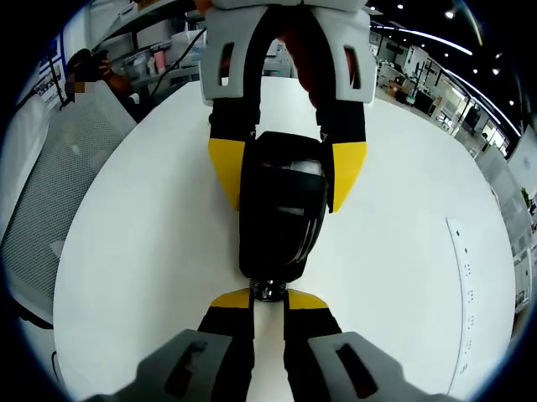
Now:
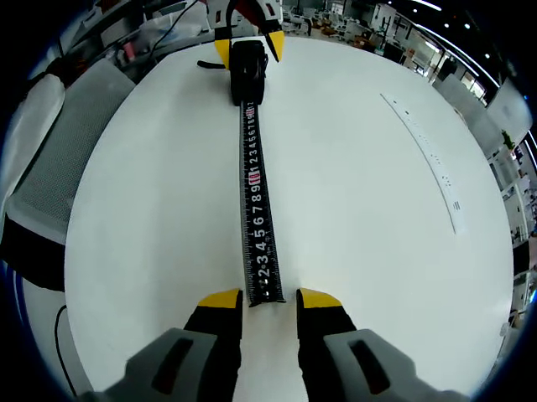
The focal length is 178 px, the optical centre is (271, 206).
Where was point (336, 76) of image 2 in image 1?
[402, 185]
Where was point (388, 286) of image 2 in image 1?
out of view
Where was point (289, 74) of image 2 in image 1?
hidden
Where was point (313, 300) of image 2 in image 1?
on the gripper
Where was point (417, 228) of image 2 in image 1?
out of view
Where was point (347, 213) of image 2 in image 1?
out of view
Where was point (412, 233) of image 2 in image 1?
out of view
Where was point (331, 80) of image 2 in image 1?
[398, 198]
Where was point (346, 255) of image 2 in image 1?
out of view
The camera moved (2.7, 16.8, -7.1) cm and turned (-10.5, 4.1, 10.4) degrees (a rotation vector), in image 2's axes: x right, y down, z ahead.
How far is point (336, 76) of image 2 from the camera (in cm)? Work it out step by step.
In image 1: (402, 185)
Lens distortion: too large to triangulate
Depth ≈ 27.4 cm
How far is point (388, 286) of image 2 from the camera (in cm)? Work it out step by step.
In image 1: out of view, so can't triangulate
Depth ≈ 12.9 cm
